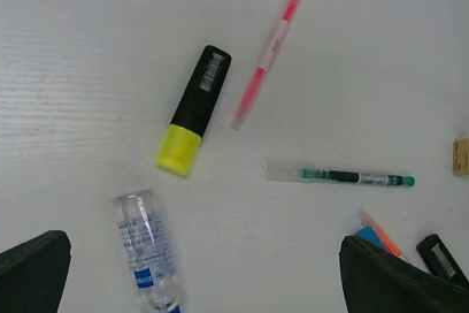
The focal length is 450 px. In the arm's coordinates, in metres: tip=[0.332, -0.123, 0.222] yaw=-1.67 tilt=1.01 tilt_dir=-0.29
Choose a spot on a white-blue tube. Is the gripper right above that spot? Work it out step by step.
White-blue tube: pixel (150, 262)
Where the gripper would land: (139, 239)
Error right in the picture ≈ 0.008 m
Error up in the picture ≈ -0.017 m
Picture right, in the arm's axes = (cos(yaw), sin(yaw)) = (cos(-1.67), sin(-1.67)) = (-0.099, -0.995)
Picture up, in the arm's axes = (-sin(yaw), cos(yaw)) = (0.995, -0.099)
Move = error right · picture right + error up · picture up = 0.008 · (-0.099, -0.995) + (-0.017) · (0.995, -0.099) = (-0.018, -0.006) m
New position = tip + move = (0.332, -0.123) + (-0.018, -0.006) = (0.314, -0.129) m
Length of the move = √((-0.018)² + (-0.006)²) = 0.019 m
Lined up (within 0.02 m)? 0.019 < 0.02, so yes
